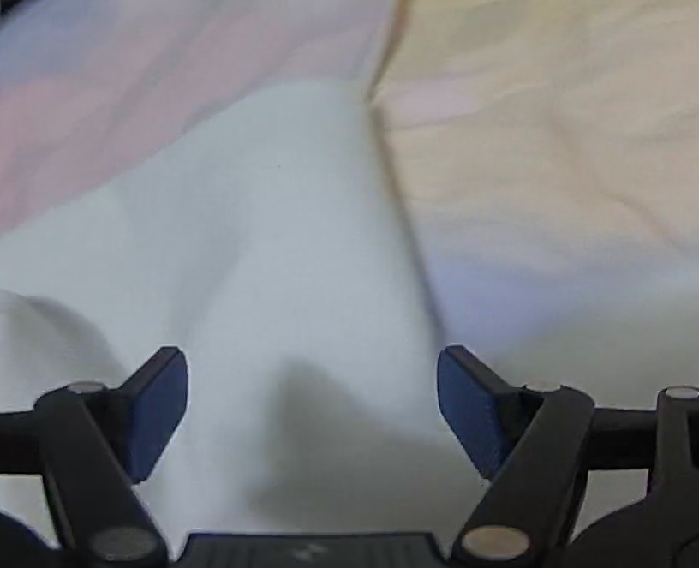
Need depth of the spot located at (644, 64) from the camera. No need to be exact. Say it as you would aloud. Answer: Ten inches
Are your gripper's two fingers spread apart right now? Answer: Yes, there is a wide gap between the two fingers.
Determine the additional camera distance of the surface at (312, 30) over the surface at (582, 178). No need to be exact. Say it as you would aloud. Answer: Four inches
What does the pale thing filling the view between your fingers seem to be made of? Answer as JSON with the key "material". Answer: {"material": "cloth"}
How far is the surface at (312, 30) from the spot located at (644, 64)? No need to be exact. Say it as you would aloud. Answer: Seven inches
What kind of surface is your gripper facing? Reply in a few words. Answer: Soft, pastel-coloured fabric
